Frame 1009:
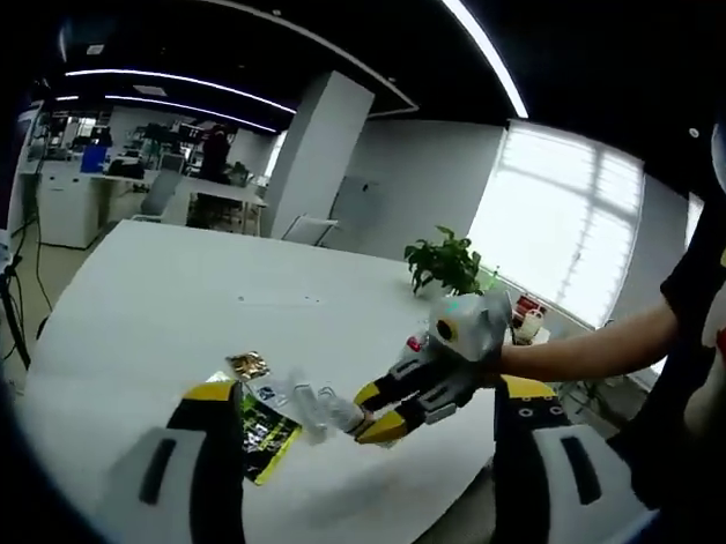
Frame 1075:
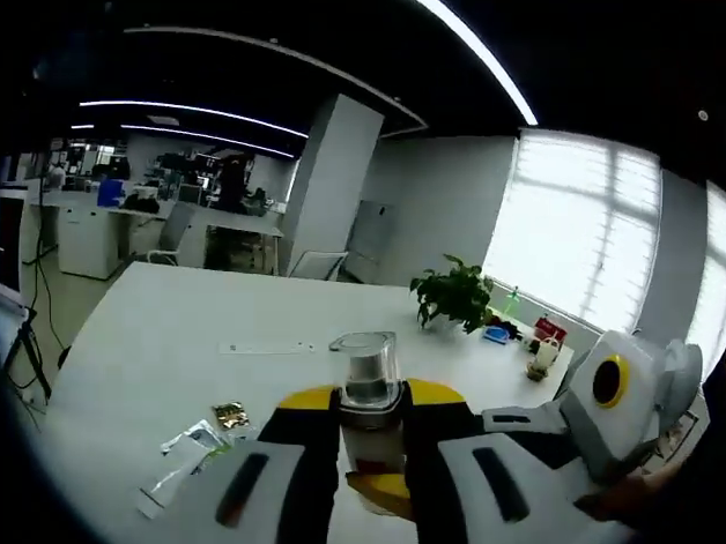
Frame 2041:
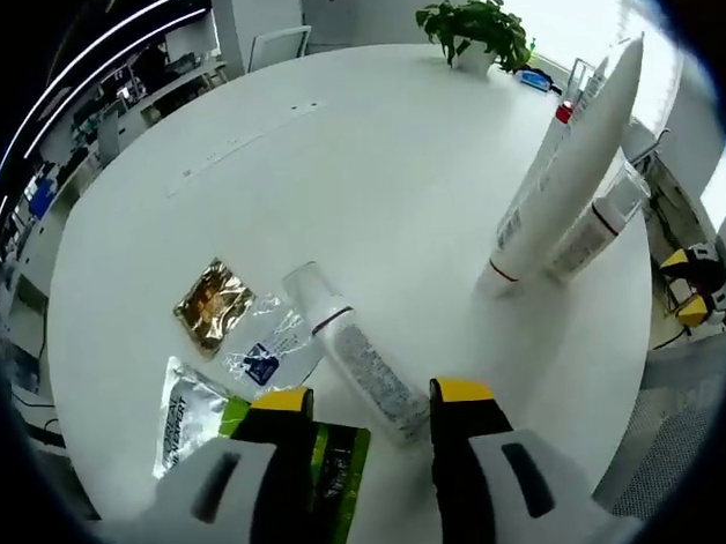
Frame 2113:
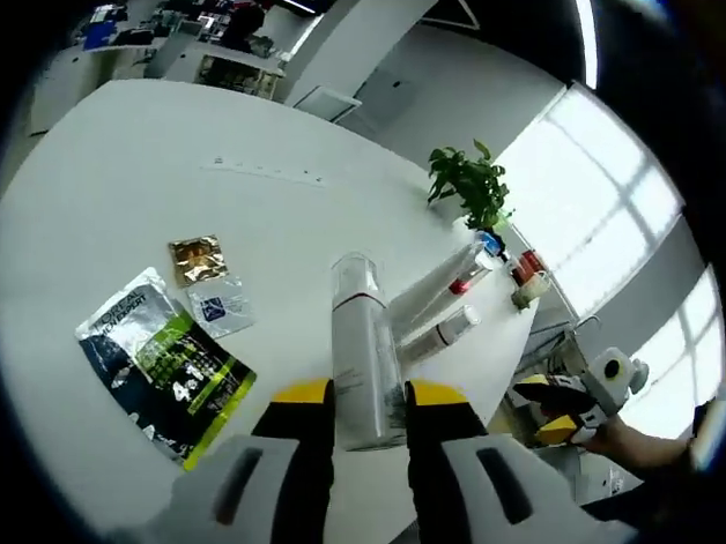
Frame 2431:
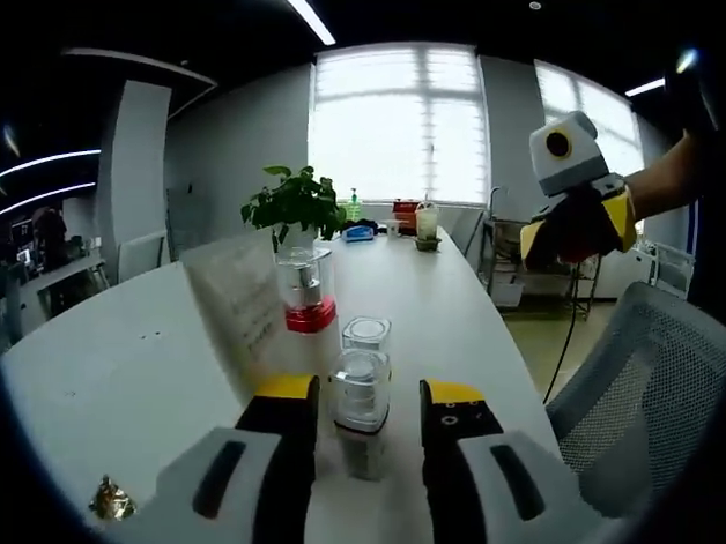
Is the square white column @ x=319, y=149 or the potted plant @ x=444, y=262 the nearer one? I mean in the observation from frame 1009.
The potted plant
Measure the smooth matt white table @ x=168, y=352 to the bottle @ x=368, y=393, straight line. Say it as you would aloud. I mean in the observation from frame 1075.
Two feet
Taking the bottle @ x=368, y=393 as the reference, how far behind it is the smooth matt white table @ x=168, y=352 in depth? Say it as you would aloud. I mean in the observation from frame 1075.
One foot
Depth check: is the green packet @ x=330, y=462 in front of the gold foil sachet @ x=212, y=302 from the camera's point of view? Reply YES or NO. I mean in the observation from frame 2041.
YES
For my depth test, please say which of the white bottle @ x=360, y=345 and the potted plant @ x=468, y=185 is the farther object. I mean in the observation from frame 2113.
The potted plant
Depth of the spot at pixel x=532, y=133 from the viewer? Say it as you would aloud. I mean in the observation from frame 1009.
Six feet
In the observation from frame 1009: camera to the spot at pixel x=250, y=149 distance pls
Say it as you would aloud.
Seventeen feet
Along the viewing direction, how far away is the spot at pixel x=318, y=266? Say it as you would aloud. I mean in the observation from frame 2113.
One foot
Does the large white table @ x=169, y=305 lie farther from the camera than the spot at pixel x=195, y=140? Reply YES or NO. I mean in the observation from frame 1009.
NO
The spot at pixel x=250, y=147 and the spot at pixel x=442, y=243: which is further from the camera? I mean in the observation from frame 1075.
The spot at pixel x=250, y=147
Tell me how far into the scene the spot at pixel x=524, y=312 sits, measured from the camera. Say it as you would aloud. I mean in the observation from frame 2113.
Three feet
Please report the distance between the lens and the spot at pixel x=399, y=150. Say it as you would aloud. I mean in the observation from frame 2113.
Nine feet
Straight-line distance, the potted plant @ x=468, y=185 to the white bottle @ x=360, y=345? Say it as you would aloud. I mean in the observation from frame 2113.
Three feet
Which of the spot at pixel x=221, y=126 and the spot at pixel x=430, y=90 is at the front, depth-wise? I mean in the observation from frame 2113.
The spot at pixel x=221, y=126
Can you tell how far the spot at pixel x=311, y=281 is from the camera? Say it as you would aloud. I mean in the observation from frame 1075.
Four feet
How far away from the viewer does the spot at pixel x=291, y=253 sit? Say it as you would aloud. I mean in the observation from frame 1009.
Three feet
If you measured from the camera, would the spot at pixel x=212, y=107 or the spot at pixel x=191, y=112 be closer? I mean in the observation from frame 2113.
The spot at pixel x=191, y=112
